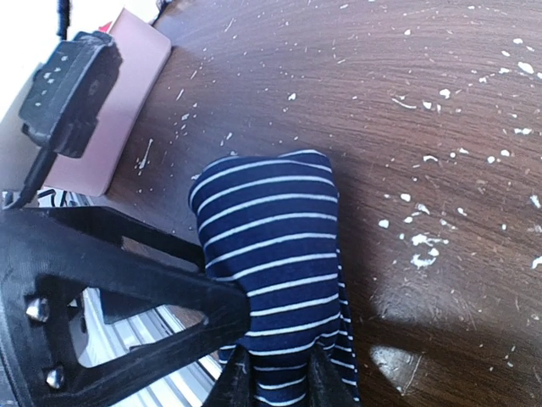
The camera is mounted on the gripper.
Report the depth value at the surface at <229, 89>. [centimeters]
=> 19.6
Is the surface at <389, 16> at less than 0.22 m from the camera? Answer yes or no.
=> yes
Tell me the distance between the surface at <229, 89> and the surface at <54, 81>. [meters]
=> 0.132
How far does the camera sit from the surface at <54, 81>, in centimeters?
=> 7.9
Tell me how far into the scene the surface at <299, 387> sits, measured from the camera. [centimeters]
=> 7.4
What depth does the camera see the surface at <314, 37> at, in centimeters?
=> 15.5
